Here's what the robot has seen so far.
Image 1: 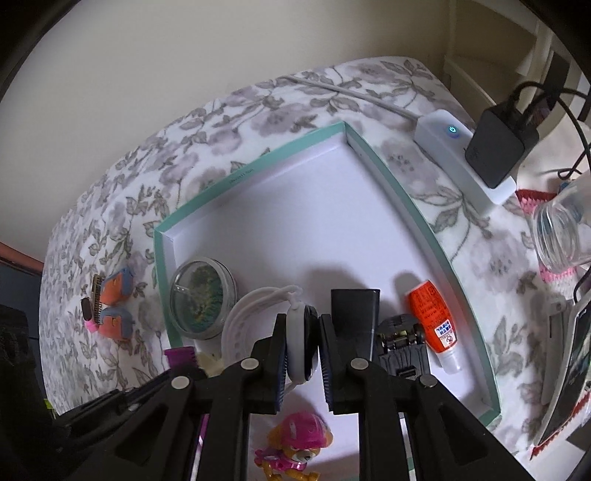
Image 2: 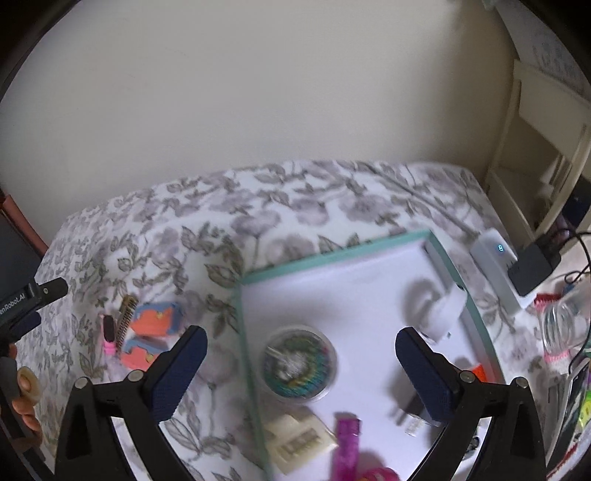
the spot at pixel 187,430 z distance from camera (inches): 6.5
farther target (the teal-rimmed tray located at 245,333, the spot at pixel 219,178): spot at pixel 219,178
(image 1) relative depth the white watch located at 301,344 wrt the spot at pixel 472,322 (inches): -1.1
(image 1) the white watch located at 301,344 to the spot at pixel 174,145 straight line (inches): 14.3
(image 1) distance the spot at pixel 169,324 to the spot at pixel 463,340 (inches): 9.7
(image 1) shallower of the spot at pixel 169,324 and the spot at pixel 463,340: spot at pixel 463,340
